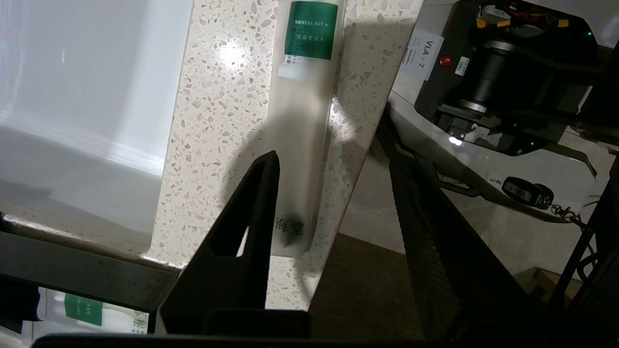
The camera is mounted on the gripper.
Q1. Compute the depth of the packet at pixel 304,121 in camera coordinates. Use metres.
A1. roughly 0.187 m

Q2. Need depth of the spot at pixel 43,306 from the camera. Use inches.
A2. roughly 9.0 in

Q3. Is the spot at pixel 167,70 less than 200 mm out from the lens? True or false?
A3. false

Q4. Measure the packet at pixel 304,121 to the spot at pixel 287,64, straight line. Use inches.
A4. roughly 1.4 in

